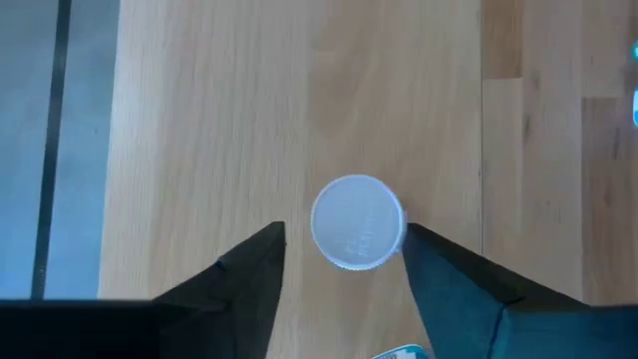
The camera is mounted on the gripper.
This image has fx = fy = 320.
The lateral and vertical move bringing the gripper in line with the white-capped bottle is 0.0 centimetres right and 1.5 centimetres up.
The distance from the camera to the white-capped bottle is 8.9 centimetres.
